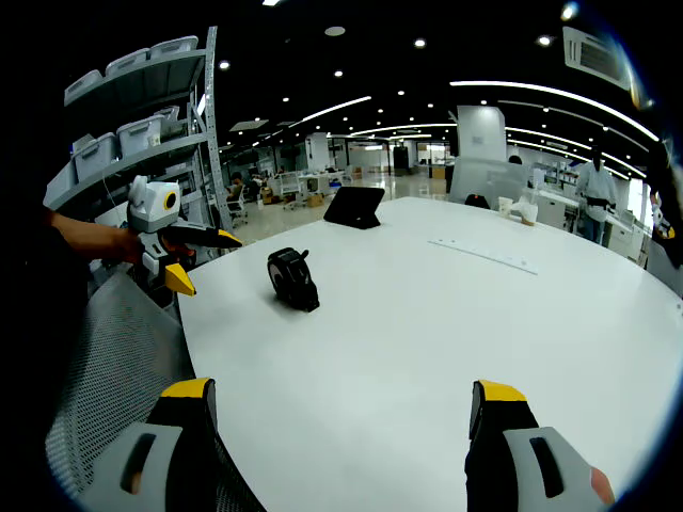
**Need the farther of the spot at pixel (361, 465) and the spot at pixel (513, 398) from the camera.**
the spot at pixel (361, 465)

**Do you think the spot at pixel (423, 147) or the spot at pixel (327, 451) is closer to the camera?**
the spot at pixel (327, 451)

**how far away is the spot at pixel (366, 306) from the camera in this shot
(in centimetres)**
34.3 cm

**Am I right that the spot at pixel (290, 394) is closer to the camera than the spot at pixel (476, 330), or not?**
yep

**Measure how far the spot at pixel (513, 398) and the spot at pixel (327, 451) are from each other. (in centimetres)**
16.1 cm

